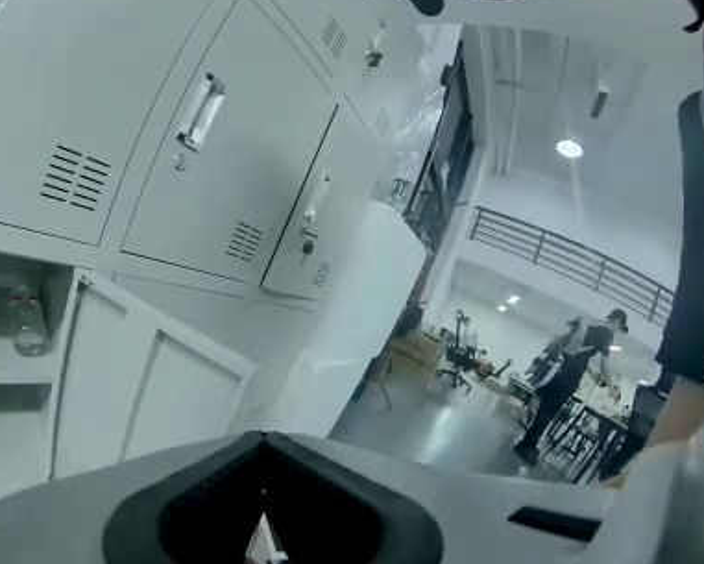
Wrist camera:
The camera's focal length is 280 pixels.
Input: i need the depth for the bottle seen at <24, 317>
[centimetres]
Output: Approximately 25.7 centimetres
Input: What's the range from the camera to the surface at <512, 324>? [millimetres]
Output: Approximately 5387 millimetres
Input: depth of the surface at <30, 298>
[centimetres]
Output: Approximately 29.0 centimetres
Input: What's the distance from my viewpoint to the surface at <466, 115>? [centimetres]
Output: Approximately 472.7 centimetres
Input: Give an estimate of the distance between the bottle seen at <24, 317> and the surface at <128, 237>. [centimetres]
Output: Approximately 28.8 centimetres
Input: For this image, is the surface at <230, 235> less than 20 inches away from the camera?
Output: Yes
